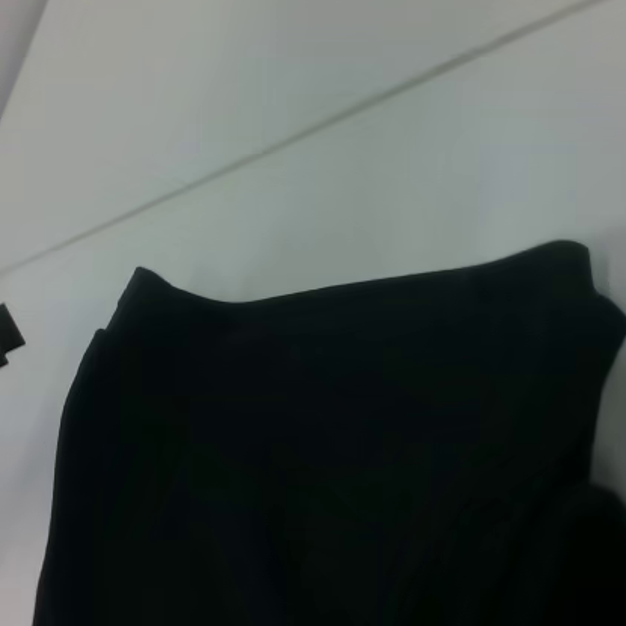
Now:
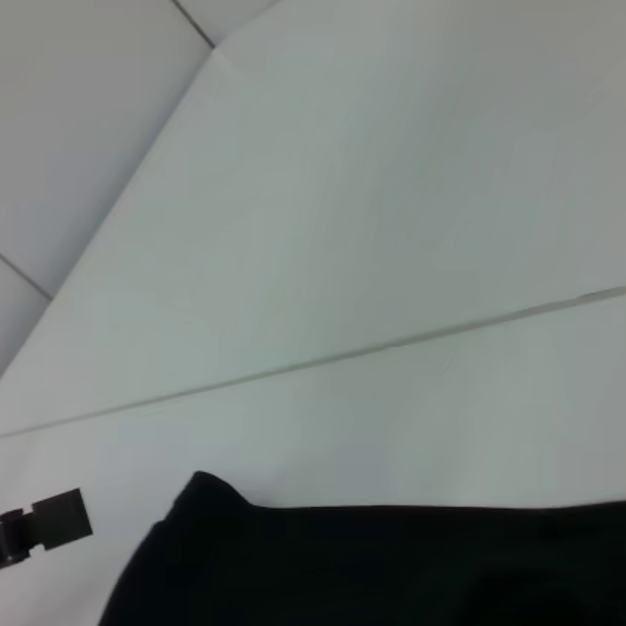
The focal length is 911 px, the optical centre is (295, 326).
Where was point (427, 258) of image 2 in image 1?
[352, 35]
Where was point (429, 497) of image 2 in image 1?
[372, 276]
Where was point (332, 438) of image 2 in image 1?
[277, 235]
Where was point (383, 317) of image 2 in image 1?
[315, 105]
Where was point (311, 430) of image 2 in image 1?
[257, 232]
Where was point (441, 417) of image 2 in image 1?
[378, 196]
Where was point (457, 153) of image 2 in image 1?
out of view
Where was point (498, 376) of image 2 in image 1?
[429, 145]
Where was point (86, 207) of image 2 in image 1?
[9, 40]
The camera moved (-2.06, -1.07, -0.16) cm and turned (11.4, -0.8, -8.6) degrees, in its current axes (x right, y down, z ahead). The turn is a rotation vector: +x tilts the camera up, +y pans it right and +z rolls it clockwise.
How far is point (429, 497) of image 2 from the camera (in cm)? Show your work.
In image 1: (372, 276)
Lens distortion: small
Corrected for the turn = (372, 276) rotated by (-11.4, 0.8, 8.6) degrees = (379, 471)
Parallax in x = 379 − 429 = -50 px
Pixels from centre = 379 − 295 = 84 px
Depth = (focal length × move right − pixels from centre × move ahead) ÷ parallax = (911 × (-2.06) − 84 × (-0.16)) ÷ (-50) = (-1876.66 − (-13.44)) ÷ (-50) = -1863.22 ÷ (-50) = 37.3 cm
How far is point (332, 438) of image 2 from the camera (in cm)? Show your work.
In image 1: (277, 235)
Lens distortion: small
Corrected for the turn = (277, 235) rotated by (-11.4, 0.8, 8.6) degrees = (290, 415)
Parallax in x = 290 − 332 = -42 px
Pixels from centre = 290 − 295 = -5 px
Depth = (focal length × move right − pixels from centre × move ahead) ÷ parallax = (911 × (-2.06) − (-5) × (-0.16)) ÷ (-42) = (-1876.66 − 0.8) ÷ (-42) = -1877.46 ÷ (-42) = 44.7 cm
